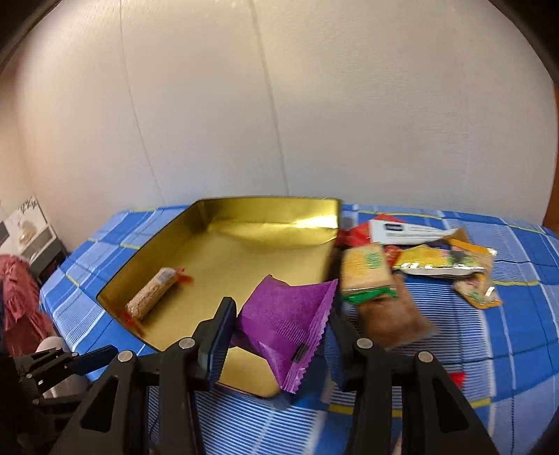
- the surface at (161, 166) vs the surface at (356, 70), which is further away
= surface at (161, 166)
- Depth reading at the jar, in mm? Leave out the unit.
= jar not visible
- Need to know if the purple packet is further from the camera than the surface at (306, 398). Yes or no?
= no
